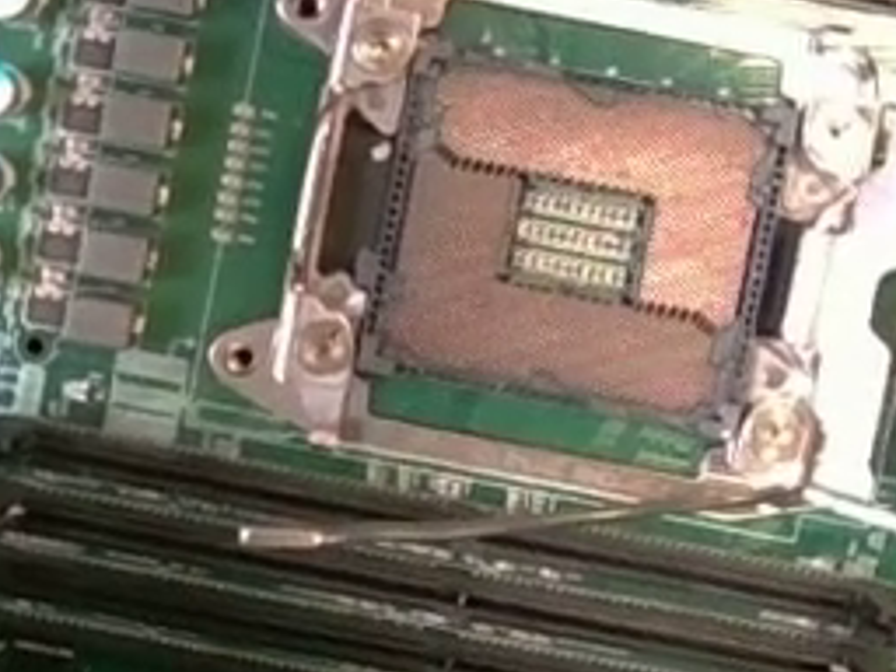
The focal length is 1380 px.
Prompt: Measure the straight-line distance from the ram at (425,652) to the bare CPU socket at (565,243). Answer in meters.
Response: about 0.067 meters

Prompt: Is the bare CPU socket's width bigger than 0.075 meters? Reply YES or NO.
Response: NO

